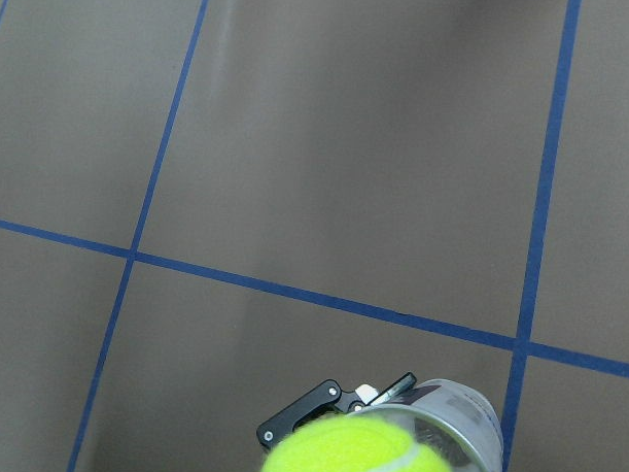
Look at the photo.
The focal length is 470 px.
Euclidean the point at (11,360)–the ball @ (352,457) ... 57 centimetres.
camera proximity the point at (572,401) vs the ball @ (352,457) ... The ball @ (352,457).
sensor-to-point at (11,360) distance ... 56 centimetres.
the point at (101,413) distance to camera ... 50 centimetres.
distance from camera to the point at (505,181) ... 39 centimetres.
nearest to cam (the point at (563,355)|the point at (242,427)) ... The point at (563,355).
